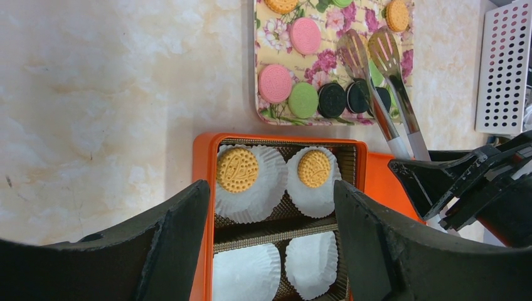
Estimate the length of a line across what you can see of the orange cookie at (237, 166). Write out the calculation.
Physical size ≈ 4.9 cm
Opposite edges: (236, 193), (239, 148)
Size in pixels = √((239 − 236)² + (193 − 148)²) = 45 px
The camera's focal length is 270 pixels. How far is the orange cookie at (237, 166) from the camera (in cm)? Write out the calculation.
Depth = focal length × physical size / size in pixels = 270 × 4.9 / 45 = 29.4 cm
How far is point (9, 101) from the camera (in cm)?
20.5
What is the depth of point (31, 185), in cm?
21.5
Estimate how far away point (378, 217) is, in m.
0.091
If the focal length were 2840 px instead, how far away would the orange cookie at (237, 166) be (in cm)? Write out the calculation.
Depth = focal length × physical size / size in pixels = 2840 × 4.9 / 45 = 309.2 cm
